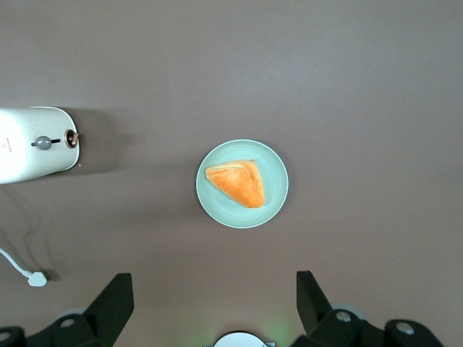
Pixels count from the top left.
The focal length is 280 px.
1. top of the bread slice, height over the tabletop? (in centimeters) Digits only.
4.6
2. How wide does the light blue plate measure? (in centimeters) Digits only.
20.0
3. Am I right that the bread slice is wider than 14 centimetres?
no
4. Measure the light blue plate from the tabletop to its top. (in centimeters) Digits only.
1.9
